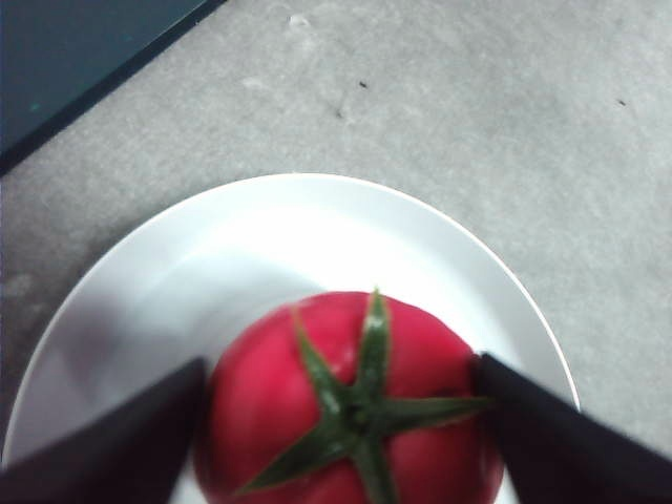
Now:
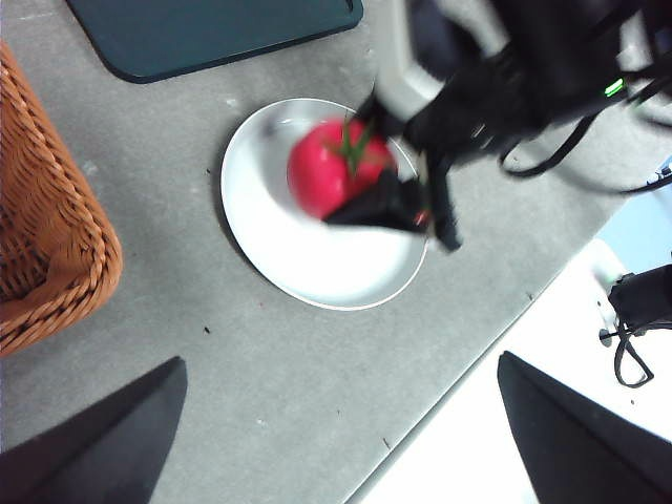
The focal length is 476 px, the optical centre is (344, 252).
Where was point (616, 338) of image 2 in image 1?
out of view
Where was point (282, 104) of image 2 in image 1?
[131, 240]
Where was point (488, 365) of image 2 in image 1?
out of view
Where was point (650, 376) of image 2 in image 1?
out of view
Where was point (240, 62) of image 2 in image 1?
[14, 172]
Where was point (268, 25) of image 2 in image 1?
[53, 60]
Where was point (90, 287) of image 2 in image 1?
out of view
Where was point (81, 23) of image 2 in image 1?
out of view
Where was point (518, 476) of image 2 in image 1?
out of view
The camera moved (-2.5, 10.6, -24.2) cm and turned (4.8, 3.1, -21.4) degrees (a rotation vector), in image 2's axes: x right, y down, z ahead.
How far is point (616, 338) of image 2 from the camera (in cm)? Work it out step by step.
In image 1: out of view, so can't triangulate
Estimated depth ~ 53.0 cm
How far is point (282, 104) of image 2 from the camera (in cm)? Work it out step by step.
In image 1: (131, 240)
Lens distortion: small
Corrected for the turn = (131, 240) rotated by (-4.8, -3.1, 21.4) degrees = (113, 196)
Shift in x = 113 - 282 = -169 px
Pixels from centre = 113 - 344 = -231 px
Depth = (focal length * move right - pixels from centre * move ahead) / shift = (476 * (-2.5) - (-231) * (-24.2)) / (-169) = (-1190 - 5590.2) / (-169) = -6780.2 / (-169) = 40.1 cm
